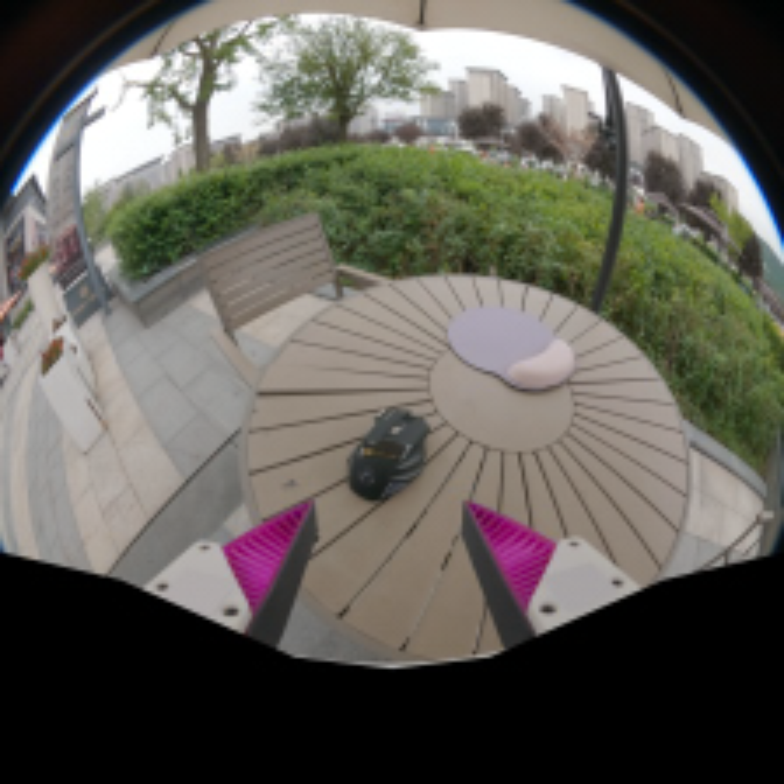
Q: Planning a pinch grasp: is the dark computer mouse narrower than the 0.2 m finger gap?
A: Yep
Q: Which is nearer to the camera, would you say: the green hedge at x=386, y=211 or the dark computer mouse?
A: The dark computer mouse
